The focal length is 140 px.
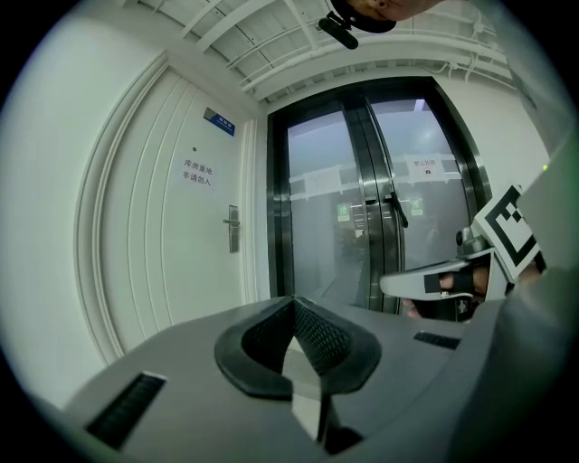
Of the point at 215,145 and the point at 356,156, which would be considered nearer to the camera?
the point at 215,145

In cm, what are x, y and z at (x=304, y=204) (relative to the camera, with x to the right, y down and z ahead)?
(12.7, -23.6, 119.8)

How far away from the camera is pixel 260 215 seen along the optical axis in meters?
1.122

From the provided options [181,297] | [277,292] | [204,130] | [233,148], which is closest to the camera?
[181,297]

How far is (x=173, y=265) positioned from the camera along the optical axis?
21.59 inches

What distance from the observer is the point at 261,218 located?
1.132 m

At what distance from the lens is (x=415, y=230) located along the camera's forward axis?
2.513 feet

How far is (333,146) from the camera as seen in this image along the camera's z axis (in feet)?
3.533

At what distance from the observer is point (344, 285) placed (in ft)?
3.297

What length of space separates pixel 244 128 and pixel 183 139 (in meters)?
0.622

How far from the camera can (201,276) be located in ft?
2.228

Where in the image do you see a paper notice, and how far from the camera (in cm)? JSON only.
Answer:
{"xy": [197, 172], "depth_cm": 68.5}

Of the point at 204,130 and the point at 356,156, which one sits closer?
the point at 204,130

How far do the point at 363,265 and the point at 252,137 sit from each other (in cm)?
140.9

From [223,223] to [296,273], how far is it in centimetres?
75.5

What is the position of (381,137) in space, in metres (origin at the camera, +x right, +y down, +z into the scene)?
(0.729, -0.749, 0.849)

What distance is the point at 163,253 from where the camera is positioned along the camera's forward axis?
51.0cm

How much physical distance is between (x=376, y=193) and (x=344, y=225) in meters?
0.343

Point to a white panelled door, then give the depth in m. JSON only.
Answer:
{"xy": [172, 243], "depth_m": 0.555}
